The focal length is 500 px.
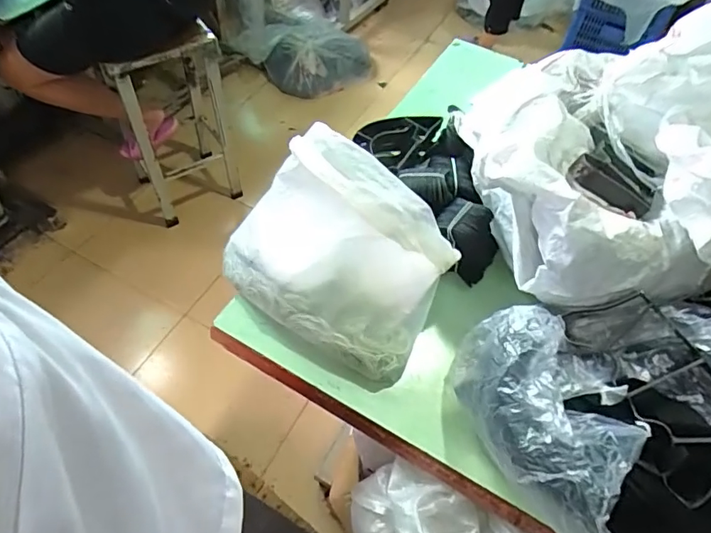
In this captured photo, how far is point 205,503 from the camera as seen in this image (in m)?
0.27

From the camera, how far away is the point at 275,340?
79.2 centimetres

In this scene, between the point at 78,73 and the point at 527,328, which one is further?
the point at 78,73

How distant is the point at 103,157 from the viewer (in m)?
1.72

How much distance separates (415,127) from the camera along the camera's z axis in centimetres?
97.6

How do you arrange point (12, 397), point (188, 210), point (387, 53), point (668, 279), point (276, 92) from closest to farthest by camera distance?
1. point (12, 397)
2. point (668, 279)
3. point (188, 210)
4. point (276, 92)
5. point (387, 53)

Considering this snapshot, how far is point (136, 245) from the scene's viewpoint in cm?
174.6

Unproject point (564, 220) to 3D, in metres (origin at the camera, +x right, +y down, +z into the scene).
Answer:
(0.277, -0.062, 0.666)

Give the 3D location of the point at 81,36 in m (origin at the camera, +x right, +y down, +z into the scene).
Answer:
(-0.678, -0.568, 1.195)

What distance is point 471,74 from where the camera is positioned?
1309 millimetres

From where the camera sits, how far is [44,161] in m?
1.62

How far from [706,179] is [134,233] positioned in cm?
165.9

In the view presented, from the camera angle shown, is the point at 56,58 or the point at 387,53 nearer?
the point at 56,58

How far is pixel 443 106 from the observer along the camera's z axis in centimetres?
137.5

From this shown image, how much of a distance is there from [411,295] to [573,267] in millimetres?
227

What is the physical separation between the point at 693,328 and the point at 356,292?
45.6 cm

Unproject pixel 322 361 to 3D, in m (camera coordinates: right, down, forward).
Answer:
(-0.052, 0.148, 0.777)

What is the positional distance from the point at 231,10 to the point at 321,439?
1703 millimetres

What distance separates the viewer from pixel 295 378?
78.3cm

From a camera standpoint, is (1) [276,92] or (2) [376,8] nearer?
(1) [276,92]

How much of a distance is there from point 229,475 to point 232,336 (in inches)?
19.56

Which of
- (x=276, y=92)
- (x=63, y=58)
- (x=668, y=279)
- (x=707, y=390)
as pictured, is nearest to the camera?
(x=707, y=390)

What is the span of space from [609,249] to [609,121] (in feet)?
1.08
